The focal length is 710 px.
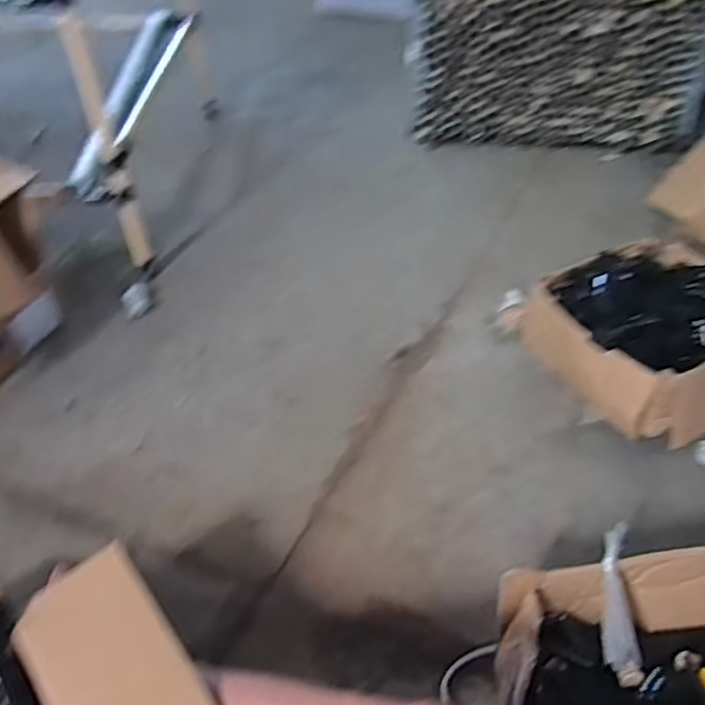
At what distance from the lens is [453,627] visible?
0.896 metres

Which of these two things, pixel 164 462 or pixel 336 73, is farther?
pixel 336 73

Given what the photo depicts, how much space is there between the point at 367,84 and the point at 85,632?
1797 millimetres

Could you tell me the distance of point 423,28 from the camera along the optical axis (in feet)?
5.566

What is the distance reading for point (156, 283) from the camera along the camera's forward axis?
4.913 feet

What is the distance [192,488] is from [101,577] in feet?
1.043

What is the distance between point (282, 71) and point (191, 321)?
1.181 metres

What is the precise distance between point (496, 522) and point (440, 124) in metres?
1.164

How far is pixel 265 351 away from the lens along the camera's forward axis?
1369mm

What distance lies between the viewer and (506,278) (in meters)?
1.461

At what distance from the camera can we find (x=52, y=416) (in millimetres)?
1211

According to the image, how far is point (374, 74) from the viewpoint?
2144 mm

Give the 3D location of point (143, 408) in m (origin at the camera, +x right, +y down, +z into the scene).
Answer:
(-0.357, 0.099, 1.235)

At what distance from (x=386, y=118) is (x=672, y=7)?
0.765 metres

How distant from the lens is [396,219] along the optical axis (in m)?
1.662

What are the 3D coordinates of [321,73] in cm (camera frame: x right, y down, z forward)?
(-8.8, -83.3, 221.8)

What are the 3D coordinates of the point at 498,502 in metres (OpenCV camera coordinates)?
(0.214, 0.220, 1.011)

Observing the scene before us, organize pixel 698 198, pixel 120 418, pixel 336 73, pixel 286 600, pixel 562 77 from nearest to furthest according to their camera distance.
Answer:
pixel 286 600 → pixel 120 418 → pixel 698 198 → pixel 562 77 → pixel 336 73

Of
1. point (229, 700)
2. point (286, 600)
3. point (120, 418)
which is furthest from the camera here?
point (120, 418)

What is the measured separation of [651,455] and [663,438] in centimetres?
3.4

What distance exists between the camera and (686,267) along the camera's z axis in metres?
1.316

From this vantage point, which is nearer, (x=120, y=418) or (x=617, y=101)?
(x=120, y=418)

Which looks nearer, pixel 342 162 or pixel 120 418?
pixel 120 418
